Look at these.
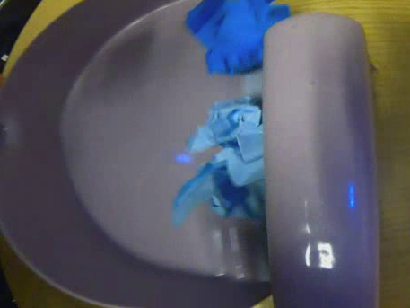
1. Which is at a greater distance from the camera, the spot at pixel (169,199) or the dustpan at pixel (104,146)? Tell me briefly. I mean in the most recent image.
The dustpan at pixel (104,146), I'd say.
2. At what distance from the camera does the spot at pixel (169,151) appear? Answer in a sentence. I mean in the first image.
The spot at pixel (169,151) sits about 6.7 inches away.
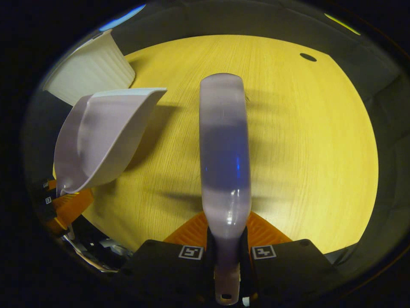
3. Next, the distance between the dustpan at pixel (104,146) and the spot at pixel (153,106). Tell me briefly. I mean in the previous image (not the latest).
Around 1.9 inches.
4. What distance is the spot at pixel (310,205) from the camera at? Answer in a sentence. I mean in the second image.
It's roughly 5.1 inches from the lens.
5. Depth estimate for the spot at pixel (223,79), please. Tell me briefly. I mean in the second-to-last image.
Roughly 6.3 inches from the viewpoint.
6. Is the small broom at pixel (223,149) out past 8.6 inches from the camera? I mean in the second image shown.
No.
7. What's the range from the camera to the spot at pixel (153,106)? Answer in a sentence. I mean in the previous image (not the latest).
Its depth is about 7.1 inches.
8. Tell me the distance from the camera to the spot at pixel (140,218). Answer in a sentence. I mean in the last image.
I'd estimate 6.9 inches.
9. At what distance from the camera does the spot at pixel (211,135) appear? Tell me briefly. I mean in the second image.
3.7 inches from the camera.
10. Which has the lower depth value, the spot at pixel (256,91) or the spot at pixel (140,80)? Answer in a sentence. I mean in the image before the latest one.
The closer one is the spot at pixel (256,91).
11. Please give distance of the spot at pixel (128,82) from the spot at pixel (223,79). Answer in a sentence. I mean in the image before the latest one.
They're about 2.9 inches apart.
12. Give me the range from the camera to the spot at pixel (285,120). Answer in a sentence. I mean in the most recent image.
It's roughly 6.3 inches from the lens.
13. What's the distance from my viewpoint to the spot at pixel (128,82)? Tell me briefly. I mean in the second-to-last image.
About 7.7 inches from the camera.
